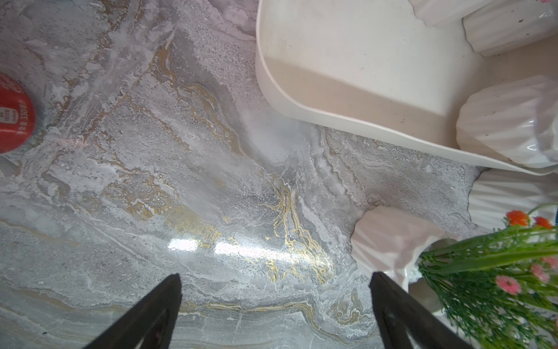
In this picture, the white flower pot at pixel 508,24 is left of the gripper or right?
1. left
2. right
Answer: 2.
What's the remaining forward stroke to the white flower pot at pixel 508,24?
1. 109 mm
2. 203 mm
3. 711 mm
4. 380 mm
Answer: 2.
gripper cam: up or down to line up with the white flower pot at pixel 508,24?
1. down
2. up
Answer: 2.
